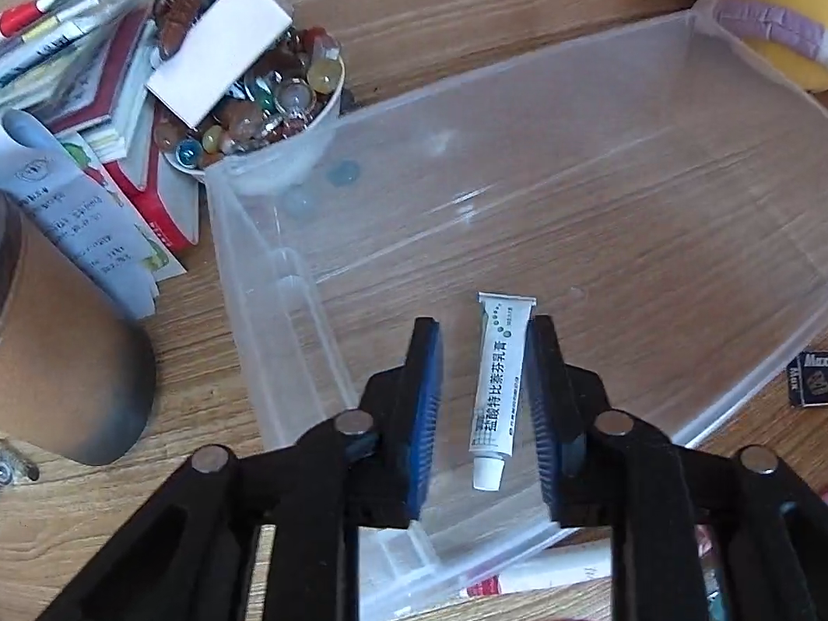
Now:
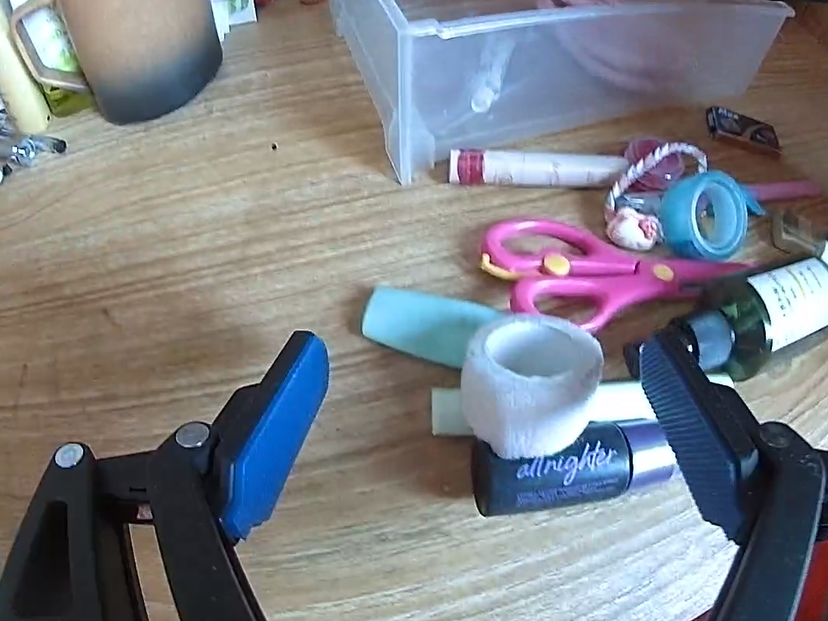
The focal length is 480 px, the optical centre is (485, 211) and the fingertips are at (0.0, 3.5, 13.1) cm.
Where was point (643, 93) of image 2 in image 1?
[702, 404]
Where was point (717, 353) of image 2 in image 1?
out of view
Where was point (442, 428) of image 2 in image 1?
out of view
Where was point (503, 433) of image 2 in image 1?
out of view
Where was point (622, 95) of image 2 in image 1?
[676, 424]
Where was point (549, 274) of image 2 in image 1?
out of view
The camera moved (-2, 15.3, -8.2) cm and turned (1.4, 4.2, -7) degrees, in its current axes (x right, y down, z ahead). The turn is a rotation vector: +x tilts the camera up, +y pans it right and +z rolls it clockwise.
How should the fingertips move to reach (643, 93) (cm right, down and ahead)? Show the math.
Same point in image 1: (702, 404)
Lens distortion: too large to triangulate
Estimated depth ≈ 24.9 cm
Right of the camera ≈ 8.7 cm
Down from the camera ≈ -6.5 cm
From the fingertips = (right, down, depth) - fingertips = (8.7, -6.5, 24.9) - (0.0, 3.5, 13.1) = (8.7, -10.0, 11.8) cm
Between the fingers? no
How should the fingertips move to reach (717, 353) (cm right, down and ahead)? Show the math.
Same point in image 1: out of view, so can't triangulate
Estimated depth ≈ 14.6 cm
Right of the camera ≈ 8.0 cm
Down from the camera ≈ 4.9 cm
From the fingertips = (right, down, depth) - fingertips = (8.0, 4.9, 14.6) - (0.0, 3.5, 13.1) = (8.0, 1.4, 1.5) cm
Between the fingers? no
